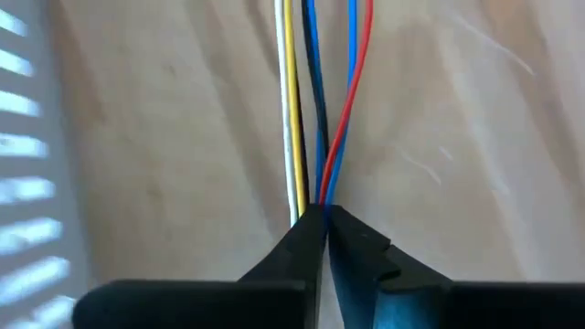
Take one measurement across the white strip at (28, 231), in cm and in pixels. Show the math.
Actual size ≈ 1.0 cm
Opposite edges: (25, 221), (33, 246)
Apparent size = √((33 − 25)² + (246 − 221)²) = 26 px
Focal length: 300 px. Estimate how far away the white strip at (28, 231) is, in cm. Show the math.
Distance = focal length × actual size ÷ apparent size = 300 × 1.0 ÷ 26 = 11.5 cm
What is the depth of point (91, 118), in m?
0.114
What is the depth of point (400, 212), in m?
0.116
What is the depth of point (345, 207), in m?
0.116
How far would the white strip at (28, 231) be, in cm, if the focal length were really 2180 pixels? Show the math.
Distance = focal length × actual size ÷ apparent size = 2180 × 1.0 ÷ 26 = 83.8 cm
